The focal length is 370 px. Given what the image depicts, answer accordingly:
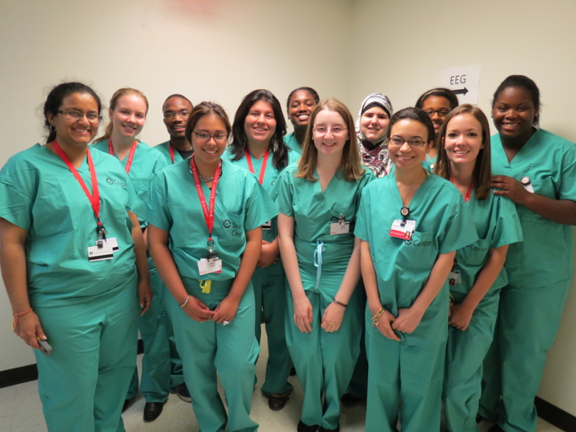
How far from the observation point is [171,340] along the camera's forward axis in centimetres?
238

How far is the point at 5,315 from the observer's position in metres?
2.41

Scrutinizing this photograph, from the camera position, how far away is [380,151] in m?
2.14

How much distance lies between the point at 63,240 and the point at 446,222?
1.58m

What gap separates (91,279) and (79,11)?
75.9 inches

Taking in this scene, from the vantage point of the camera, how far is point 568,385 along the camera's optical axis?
2104 millimetres

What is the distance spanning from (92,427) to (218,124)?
1.46 metres

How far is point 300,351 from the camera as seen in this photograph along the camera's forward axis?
6.28 ft

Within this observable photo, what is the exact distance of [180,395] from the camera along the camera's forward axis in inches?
93.4

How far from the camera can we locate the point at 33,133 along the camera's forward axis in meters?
2.38

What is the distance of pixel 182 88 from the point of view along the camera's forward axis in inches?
113

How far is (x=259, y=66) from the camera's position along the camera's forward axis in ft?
10.4

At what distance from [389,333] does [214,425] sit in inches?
39.2

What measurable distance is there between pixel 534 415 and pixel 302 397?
4.28 feet

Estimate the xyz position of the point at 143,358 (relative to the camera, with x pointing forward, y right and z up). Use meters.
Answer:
(2.26, -0.89, -0.88)

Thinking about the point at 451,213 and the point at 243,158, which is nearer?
the point at 451,213

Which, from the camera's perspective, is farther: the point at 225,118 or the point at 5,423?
the point at 5,423

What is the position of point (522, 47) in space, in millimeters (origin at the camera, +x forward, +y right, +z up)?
(2184, 1398, 1003)

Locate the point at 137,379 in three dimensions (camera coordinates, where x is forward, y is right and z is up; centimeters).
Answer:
(245, -101, -109)

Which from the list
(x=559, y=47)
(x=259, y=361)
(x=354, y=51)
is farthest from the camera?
(x=354, y=51)

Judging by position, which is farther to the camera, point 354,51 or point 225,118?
point 354,51

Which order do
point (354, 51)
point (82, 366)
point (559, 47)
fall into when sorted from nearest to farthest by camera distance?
point (82, 366) → point (559, 47) → point (354, 51)

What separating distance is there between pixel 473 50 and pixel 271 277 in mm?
2022
